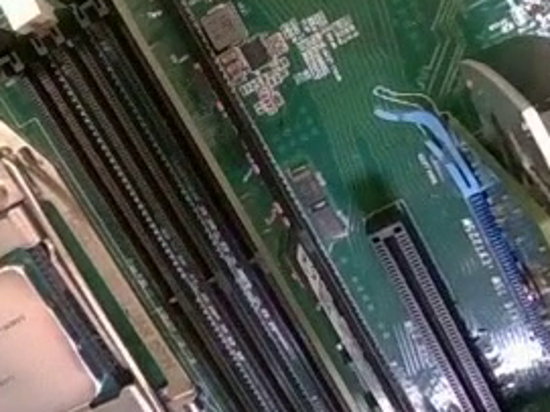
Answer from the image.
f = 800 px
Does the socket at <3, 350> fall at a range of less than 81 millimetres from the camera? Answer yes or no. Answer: No
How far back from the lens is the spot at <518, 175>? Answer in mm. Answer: 132
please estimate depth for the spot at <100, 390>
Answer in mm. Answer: 186
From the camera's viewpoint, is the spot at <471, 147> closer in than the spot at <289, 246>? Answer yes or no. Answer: Yes
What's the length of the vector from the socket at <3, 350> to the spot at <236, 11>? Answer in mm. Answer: 94
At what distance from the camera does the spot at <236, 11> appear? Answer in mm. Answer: 164
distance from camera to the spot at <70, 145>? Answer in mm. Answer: 167
